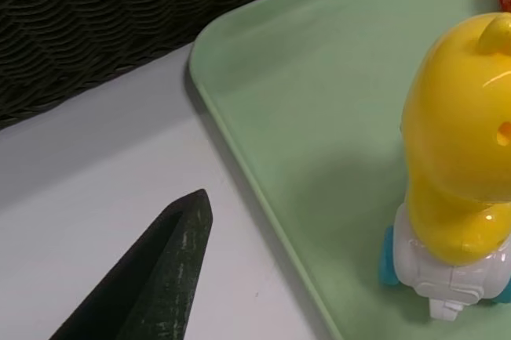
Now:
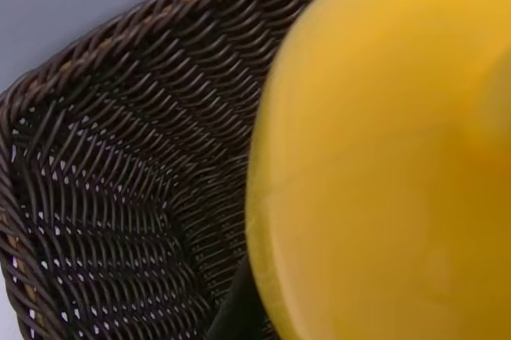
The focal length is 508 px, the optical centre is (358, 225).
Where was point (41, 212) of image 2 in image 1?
out of view
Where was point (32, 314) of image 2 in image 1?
out of view
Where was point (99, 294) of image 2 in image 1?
out of view
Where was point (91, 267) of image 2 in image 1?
out of view
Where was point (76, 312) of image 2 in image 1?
out of view
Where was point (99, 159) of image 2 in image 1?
out of view
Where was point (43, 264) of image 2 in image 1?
out of view
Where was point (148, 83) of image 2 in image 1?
out of view
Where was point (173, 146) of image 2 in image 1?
out of view
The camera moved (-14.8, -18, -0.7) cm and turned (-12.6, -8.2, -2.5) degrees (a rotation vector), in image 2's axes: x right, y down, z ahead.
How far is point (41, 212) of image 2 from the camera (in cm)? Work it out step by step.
Match in image 1: out of view, so can't triangulate
Estimated depth ≈ 21.6 cm
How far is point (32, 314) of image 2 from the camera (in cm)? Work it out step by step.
Match in image 1: out of view, so can't triangulate
Estimated depth ≈ 19.2 cm
